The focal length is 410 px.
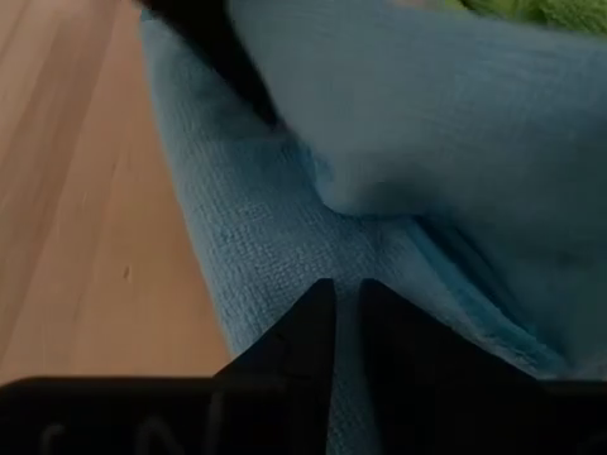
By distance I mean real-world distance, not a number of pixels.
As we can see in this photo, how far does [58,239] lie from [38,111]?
0.065 meters

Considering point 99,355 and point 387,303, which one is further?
point 99,355

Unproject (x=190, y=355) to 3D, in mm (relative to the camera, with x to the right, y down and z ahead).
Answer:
(-32, 37, 117)

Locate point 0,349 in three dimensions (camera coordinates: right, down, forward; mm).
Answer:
(-89, 36, 121)

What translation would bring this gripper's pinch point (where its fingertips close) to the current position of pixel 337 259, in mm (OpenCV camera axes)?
(-4, -11, 7)

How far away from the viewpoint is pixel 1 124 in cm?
16.7

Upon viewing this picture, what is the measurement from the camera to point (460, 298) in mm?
105

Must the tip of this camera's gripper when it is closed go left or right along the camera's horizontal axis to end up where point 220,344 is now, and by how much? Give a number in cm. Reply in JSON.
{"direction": "left", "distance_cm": 3.7}

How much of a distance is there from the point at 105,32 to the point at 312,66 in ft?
0.450

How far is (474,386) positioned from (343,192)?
7.2 centimetres

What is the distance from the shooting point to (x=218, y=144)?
0.139 m

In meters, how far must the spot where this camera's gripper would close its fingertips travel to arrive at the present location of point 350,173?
0.035

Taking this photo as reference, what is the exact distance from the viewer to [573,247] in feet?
0.298

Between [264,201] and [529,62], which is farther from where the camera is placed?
[264,201]

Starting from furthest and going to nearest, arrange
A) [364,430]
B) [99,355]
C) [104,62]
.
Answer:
[104,62], [99,355], [364,430]

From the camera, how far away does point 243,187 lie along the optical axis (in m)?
0.131

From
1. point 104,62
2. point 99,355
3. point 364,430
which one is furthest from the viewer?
point 104,62

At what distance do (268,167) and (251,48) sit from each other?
36 mm

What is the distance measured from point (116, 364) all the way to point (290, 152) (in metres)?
0.083

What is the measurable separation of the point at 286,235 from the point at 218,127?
0.049 meters

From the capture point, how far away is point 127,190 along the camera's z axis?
0.484ft

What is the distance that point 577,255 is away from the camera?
9.2 cm

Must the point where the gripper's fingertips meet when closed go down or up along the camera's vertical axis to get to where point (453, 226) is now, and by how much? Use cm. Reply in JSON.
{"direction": "up", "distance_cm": 2.0}

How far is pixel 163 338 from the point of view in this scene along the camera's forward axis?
0.394 ft

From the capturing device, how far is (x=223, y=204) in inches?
5.06

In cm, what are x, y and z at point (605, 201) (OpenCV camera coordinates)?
(6.1, -0.5, 8.0)

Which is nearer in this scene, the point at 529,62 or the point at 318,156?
the point at 529,62
